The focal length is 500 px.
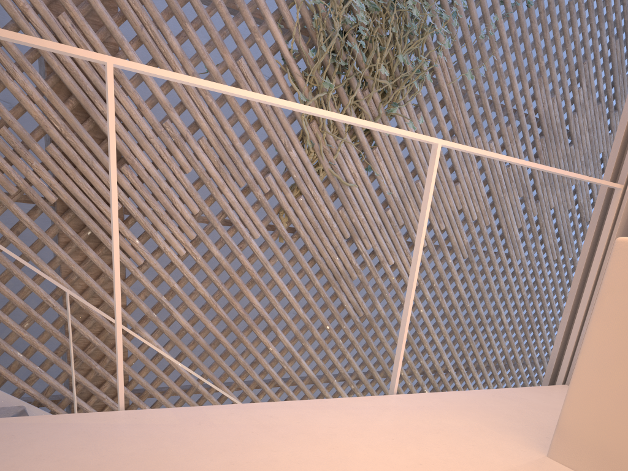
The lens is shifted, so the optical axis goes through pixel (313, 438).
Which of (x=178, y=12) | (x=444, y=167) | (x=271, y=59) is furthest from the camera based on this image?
(x=444, y=167)

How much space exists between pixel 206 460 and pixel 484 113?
9.92ft

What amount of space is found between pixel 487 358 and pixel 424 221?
2.80 meters

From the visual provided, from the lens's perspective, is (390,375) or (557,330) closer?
(390,375)

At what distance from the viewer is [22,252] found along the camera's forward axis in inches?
71.1

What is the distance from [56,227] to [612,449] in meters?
1.97

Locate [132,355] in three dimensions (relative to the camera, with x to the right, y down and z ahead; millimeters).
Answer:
(-798, -365, 2222)

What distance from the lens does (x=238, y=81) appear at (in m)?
1.99

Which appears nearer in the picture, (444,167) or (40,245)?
(40,245)

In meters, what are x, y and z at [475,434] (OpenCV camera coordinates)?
(0.29, -0.01, 0.92)

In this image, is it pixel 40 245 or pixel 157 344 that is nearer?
pixel 40 245

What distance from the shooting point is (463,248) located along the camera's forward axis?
9.93ft

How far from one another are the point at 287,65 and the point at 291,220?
591mm

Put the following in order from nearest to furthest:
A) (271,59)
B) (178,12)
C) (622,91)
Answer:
1. (178,12)
2. (271,59)
3. (622,91)

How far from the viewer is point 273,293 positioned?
13.0 feet

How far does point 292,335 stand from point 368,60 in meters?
2.15

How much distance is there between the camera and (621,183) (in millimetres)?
1190

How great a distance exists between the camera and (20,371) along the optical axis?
334 cm

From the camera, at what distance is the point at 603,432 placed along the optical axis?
30.0 inches

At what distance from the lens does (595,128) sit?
329cm

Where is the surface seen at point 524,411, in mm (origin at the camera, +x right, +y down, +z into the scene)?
(453, -57, 1084)

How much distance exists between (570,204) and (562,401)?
2.93 meters

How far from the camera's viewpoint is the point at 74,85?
1.70m
